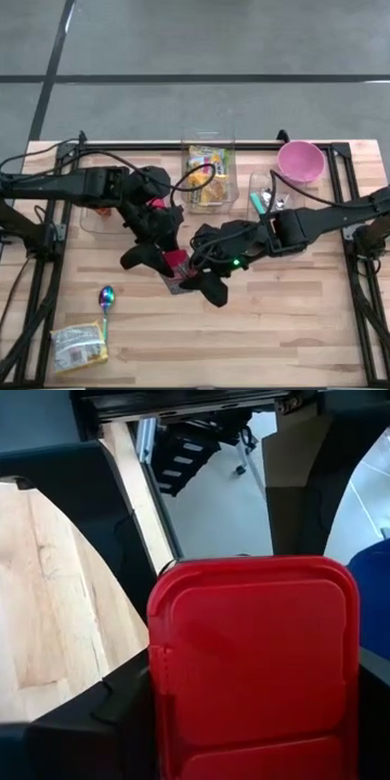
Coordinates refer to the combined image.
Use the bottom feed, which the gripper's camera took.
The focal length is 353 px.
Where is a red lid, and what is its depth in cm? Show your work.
Position in the image: (250, 650)
Opposite edges: (150, 667), (358, 667)
Span in the image = 358 − 150 = 208 px
Physical span ≈ 4.5 cm
Depth = focal length × physical span ÷ span in the image = 353 × 4.5 ÷ 208 = 7.6 cm
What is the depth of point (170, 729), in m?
0.073
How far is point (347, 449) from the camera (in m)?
0.103
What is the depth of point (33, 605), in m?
0.366
